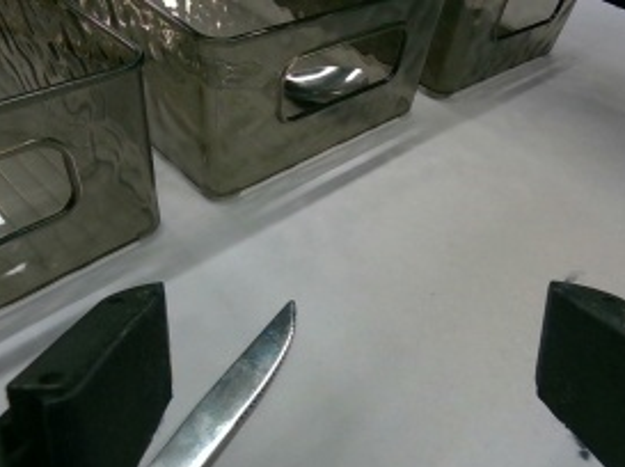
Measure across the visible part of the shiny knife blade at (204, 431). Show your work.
Physical size ≈ 1.5 cm
Opposite edges: (186, 417), (222, 445)
Size in pixels = √((222 − 186)² + (445 − 417)²) = 46 px
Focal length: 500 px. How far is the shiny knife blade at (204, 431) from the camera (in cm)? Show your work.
Distance from the camera = focal length × physical size / size in pixels = 500 × 1.5 / 46 = 16.3 cm
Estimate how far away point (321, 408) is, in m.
0.172
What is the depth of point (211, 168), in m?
0.219
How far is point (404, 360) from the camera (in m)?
0.189
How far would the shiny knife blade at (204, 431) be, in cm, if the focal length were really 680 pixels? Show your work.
Distance from the camera = focal length × physical size / size in pixels = 680 × 1.5 / 46 = 22.2 cm
